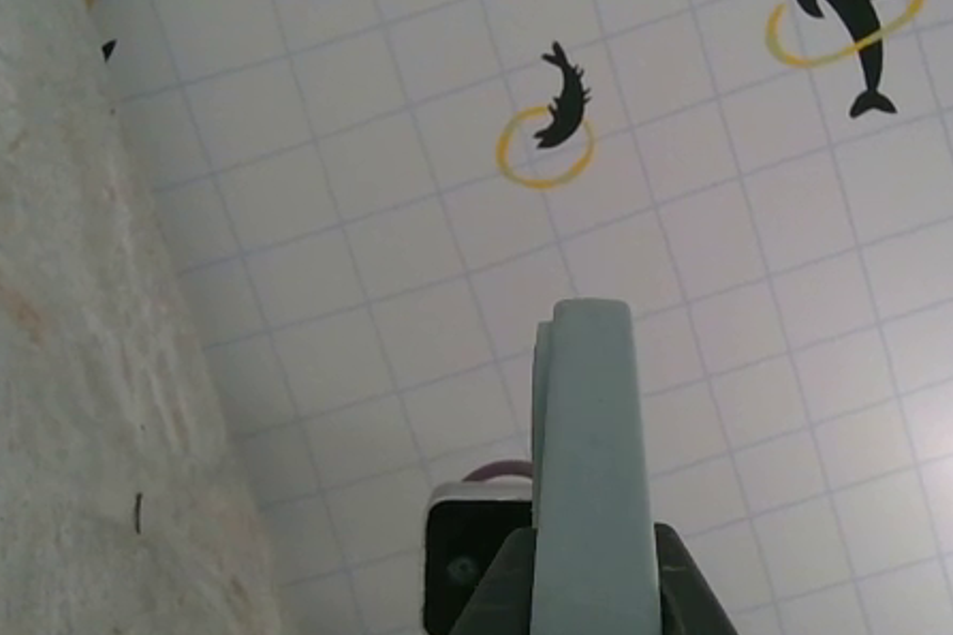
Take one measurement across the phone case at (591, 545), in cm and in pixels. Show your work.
Physical size ≈ 1.1 cm
Edge pixels: (537, 545), (654, 545)
Size in the image = 654 − 537 = 117 px
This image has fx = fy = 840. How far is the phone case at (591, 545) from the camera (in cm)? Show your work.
Depth = focal length × physical size / size in the image = 840 × 1.1 / 117 = 7.9 cm
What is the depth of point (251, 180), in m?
0.690
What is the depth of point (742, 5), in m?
0.679
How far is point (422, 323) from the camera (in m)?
0.700
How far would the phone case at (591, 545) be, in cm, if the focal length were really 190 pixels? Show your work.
Depth = focal length × physical size / size in the image = 190 × 1.1 / 117 = 1.8 cm
